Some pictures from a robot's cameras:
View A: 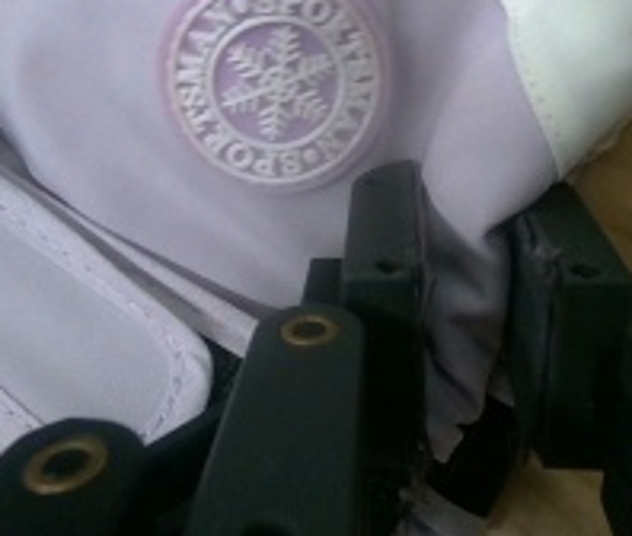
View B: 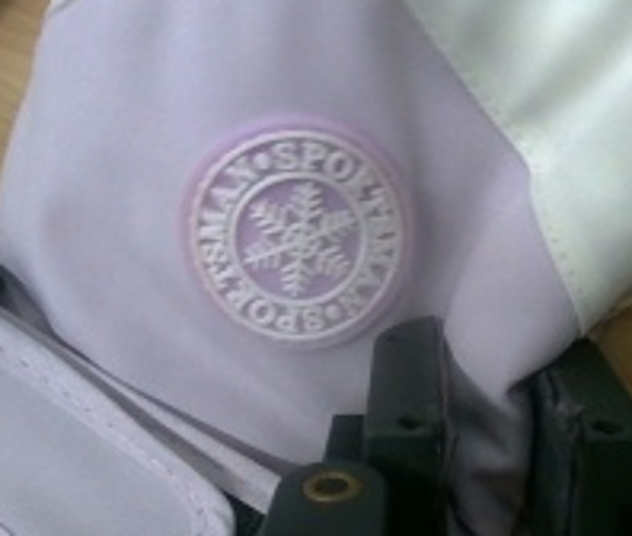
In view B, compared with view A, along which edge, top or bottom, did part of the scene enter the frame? Top.
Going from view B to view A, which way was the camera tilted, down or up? Down.
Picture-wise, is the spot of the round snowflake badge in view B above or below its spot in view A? Below.
